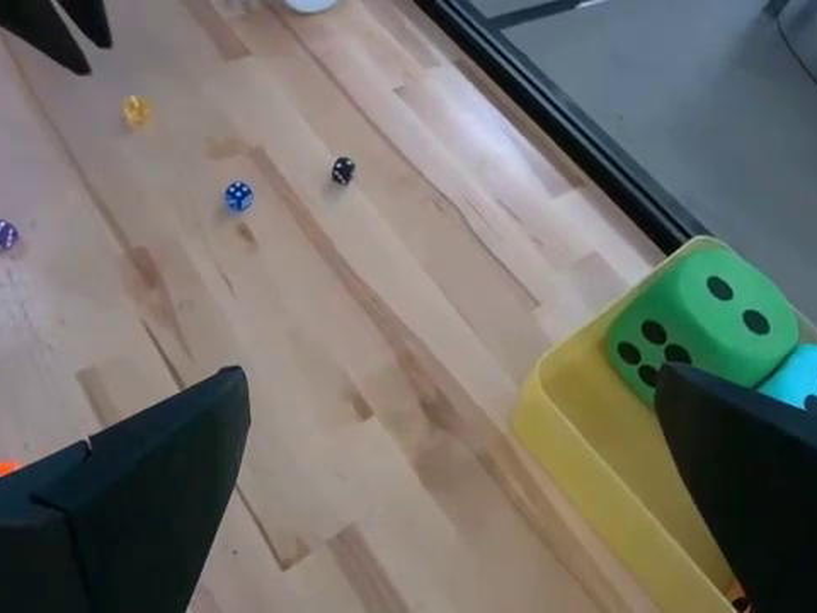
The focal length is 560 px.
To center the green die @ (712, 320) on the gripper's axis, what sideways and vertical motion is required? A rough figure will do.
16 cm right and 6 cm down
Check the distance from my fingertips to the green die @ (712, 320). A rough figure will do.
About 26 cm
